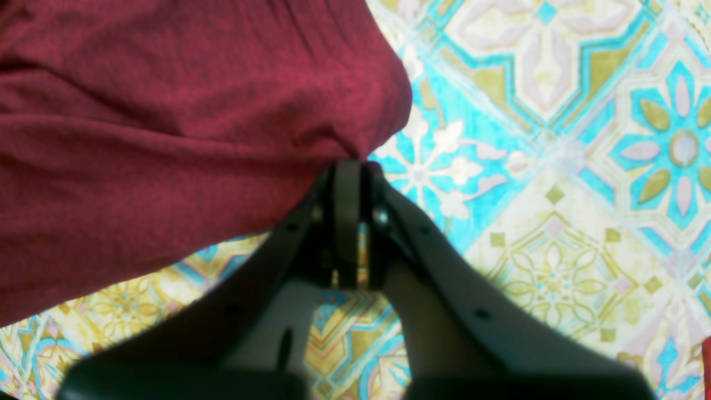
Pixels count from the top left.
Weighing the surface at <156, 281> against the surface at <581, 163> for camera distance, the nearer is the surface at <581, 163>.
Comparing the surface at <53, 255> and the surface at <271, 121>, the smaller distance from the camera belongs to the surface at <271, 121>.
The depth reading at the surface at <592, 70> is 13.5 cm.
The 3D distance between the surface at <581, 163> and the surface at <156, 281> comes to 23.6 cm.
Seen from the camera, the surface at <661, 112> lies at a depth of 13.5 cm.
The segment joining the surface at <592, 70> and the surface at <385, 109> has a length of 9.6 cm.
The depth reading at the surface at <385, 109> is 12.8 cm.
